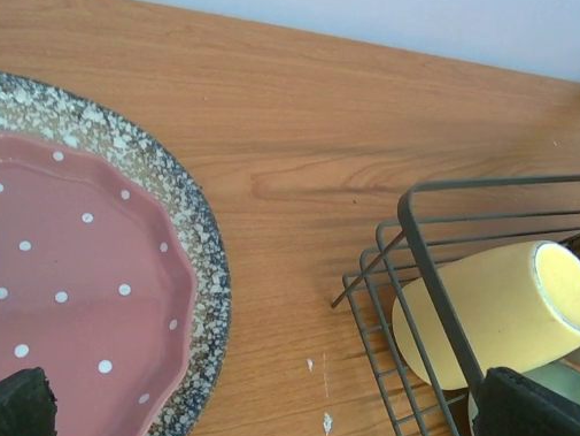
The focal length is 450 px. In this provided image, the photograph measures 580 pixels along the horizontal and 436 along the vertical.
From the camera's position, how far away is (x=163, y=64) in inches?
14.82

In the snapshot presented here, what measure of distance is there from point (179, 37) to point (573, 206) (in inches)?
19.66

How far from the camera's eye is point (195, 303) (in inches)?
10.75

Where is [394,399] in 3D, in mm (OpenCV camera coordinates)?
(74, 130, 322)

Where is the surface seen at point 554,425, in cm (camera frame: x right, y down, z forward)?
(4.1, 3.2, 7.2)

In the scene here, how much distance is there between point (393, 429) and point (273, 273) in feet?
0.444

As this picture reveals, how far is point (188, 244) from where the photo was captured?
0.951 feet

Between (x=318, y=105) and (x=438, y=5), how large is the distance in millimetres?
217

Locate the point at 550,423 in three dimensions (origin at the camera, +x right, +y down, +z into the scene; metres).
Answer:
(0.041, 0.033, 0.073)

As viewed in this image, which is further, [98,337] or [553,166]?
[553,166]

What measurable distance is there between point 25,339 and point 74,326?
2.4 centimetres

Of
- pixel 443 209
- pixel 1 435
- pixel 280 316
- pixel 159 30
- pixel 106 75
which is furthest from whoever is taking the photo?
pixel 443 209

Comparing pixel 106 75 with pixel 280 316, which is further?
pixel 106 75

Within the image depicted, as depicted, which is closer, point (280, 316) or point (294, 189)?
point (280, 316)

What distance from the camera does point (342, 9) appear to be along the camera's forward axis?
0.499 m

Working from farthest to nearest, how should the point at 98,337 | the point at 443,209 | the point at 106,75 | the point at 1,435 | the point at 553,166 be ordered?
1. the point at 553,166
2. the point at 443,209
3. the point at 106,75
4. the point at 98,337
5. the point at 1,435

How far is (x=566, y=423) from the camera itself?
71 mm

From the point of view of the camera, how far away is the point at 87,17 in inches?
14.31

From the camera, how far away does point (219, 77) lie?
400 millimetres

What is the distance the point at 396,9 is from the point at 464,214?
0.245 meters

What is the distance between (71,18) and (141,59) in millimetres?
63

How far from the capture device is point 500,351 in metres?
0.260

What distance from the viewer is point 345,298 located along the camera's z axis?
345mm
